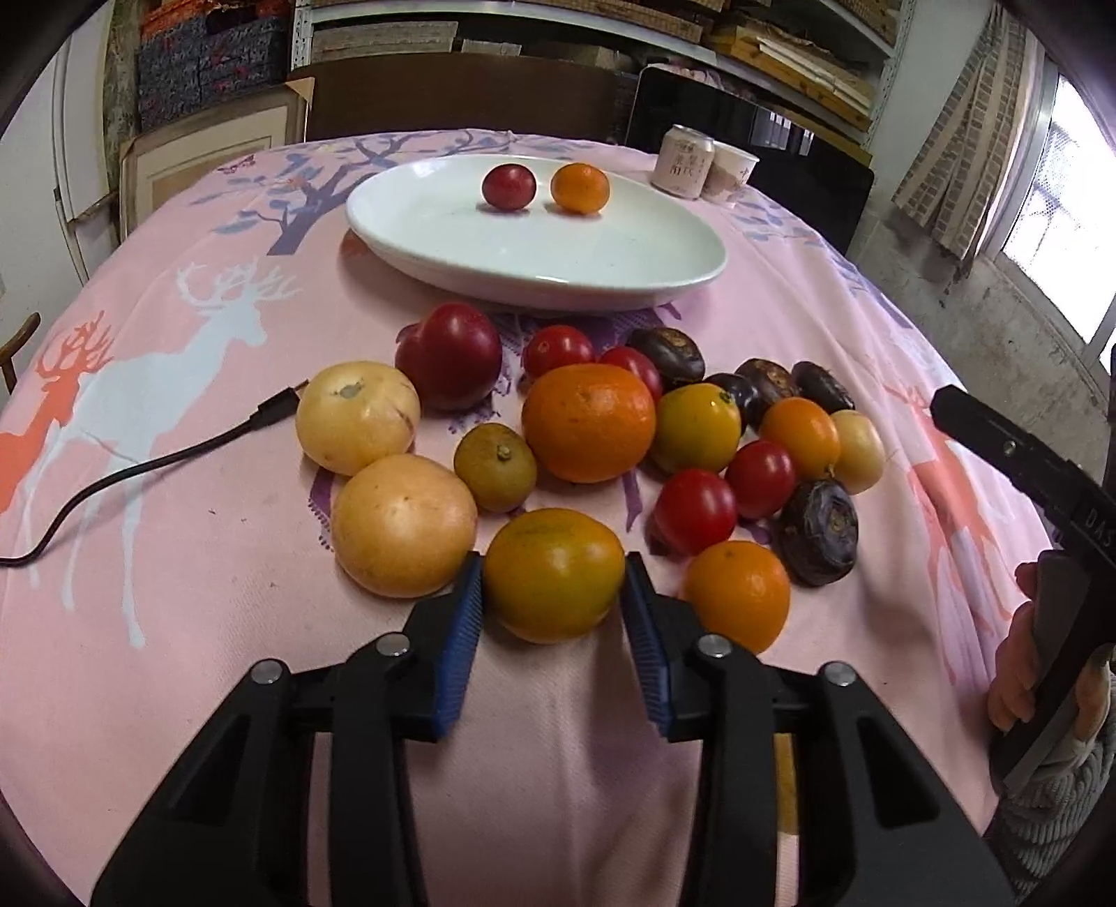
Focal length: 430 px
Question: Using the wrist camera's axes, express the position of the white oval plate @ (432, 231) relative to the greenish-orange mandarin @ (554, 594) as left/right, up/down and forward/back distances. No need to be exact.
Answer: 3 in left, then 7 in up, then 6 in forward

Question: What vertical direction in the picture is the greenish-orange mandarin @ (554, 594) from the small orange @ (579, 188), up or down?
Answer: down

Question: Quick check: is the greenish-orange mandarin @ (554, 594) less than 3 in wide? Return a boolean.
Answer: true

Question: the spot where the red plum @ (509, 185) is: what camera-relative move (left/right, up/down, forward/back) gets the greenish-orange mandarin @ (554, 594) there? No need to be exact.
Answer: 1 in left, then 9 in up, then 6 in forward

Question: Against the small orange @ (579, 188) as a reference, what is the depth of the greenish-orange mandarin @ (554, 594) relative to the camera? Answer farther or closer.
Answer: closer

